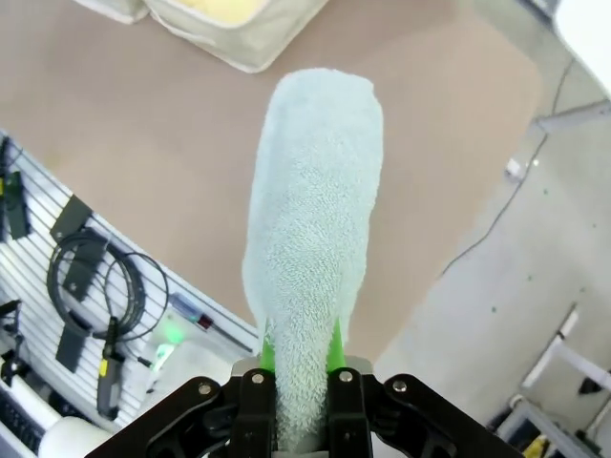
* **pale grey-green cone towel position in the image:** (310, 239)
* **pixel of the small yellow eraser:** Can't see any small yellow eraser
